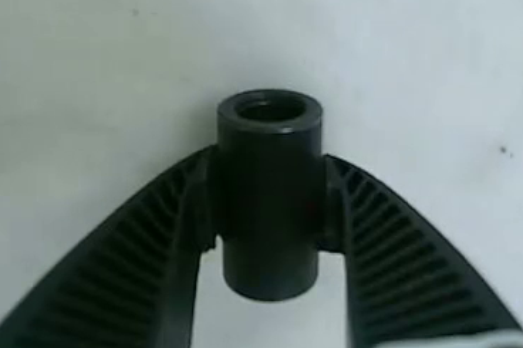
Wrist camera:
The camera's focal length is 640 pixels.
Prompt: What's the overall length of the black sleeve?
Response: 1.6 inches

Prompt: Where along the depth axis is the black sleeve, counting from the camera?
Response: 4.5 inches

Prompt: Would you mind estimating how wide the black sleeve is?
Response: 1.0 inches

